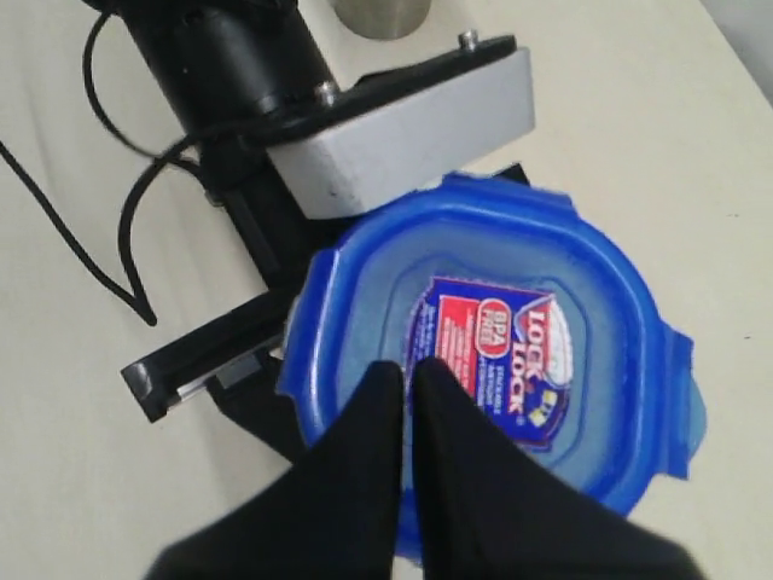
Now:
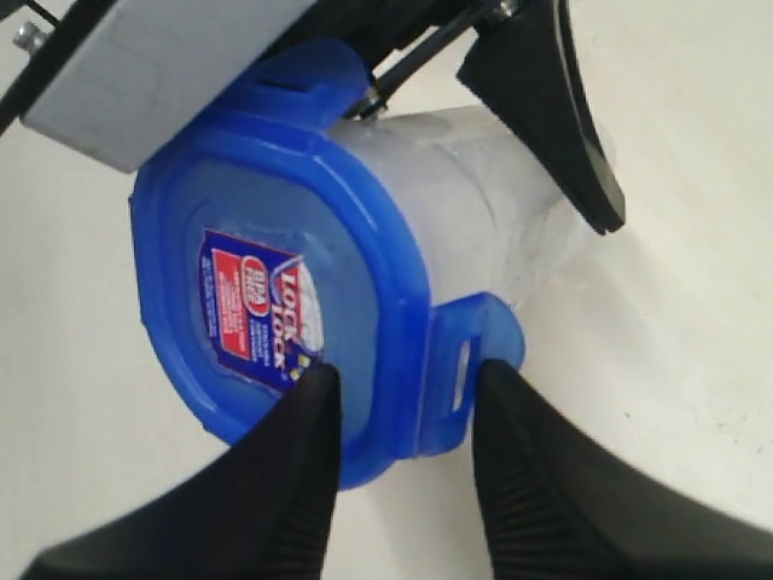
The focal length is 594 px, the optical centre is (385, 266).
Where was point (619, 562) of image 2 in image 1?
on the gripper
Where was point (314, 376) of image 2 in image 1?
on the gripper
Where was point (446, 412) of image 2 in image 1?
moved
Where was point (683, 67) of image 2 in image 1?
[558, 150]
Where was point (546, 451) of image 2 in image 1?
on the gripper
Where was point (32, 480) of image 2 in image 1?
out of view
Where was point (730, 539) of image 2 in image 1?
on the gripper
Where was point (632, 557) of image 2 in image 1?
on the gripper
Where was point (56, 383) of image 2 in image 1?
out of view
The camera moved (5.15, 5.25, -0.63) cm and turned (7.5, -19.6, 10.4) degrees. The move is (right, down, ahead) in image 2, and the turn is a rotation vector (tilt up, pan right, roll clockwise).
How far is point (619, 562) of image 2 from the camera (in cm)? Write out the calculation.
Match in image 1: it moves with the camera, so can't triangulate
Depth ~ 5.2 cm
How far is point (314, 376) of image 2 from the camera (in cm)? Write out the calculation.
Match in image 1: it moves with the camera, so can't triangulate
Depth ~ 10.7 cm
